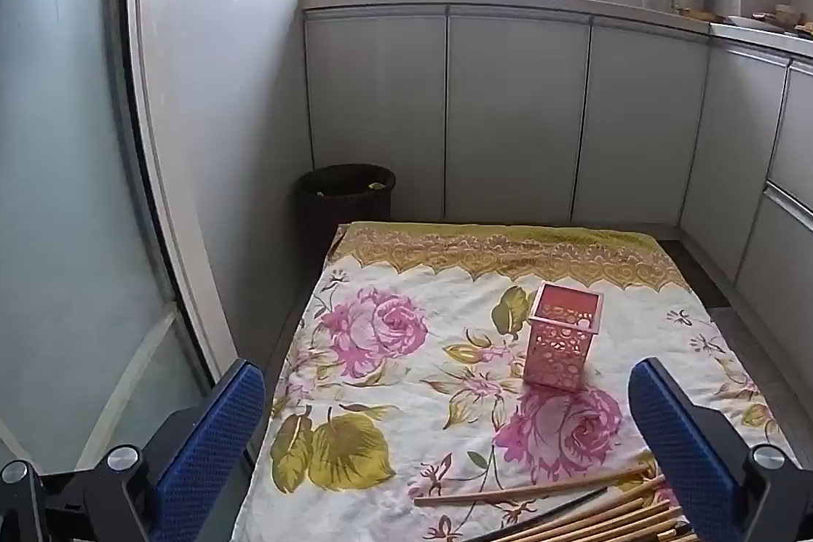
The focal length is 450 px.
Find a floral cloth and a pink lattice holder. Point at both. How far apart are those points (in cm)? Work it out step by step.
Floral cloth: at (402, 396), depth ≈ 48.9 cm
Pink lattice holder: at (556, 356), depth ≈ 48.1 cm
Difference in the image plane ≈ 17.9 cm
Depth difference = 48.9 − 48.1 = 0.8 cm
Straight-line distance = √(difference in the image plane² + depth difference²) = √(17.9² + 0.8²) = 17.9 cm
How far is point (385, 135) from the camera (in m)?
1.250
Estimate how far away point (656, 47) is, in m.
1.120
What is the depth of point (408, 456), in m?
0.414
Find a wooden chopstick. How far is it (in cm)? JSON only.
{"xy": [632, 471], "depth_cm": 38.7}
